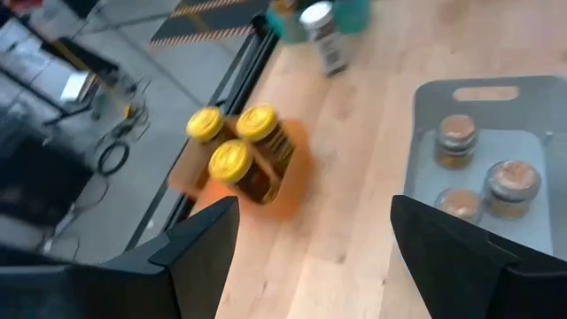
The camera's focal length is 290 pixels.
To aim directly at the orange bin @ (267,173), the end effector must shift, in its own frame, down.
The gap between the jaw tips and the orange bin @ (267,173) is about 254 millimeters.
